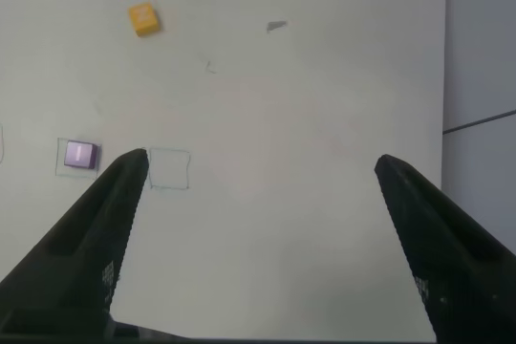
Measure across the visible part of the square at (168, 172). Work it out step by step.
Actual span ~ 4.7 cm
Opposite edges: (168, 187), (169, 149)
Span in the image = sqrt((169 - 168)**2 + (187 - 149)**2) = 38 px
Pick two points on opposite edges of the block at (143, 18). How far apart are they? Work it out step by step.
Actual span ~ 3.0 cm
Opposite edges: (131, 23), (155, 15)
Span in the image = sqrt((155 - 131)**2 + (23 - 15)**2) = 25 px
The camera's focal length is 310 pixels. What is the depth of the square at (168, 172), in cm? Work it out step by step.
Distance = focal length * actual span / span in the image = 310 * 4.7 / 38 = 38.3 cm
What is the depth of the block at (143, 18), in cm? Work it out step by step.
Distance = focal length * actual span / span in the image = 310 * 3.0 / 25 = 37.2 cm
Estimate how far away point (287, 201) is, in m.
0.393
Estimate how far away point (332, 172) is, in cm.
40.0
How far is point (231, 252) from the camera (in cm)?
38.3
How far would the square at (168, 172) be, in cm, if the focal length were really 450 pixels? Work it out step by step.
Distance = focal length * actual span / span in the image = 450 * 4.7 / 38 = 55.7 cm
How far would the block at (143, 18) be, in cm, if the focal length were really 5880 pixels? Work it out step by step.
Distance = focal length * actual span / span in the image = 5880 * 3.0 / 25 = 705.6 cm
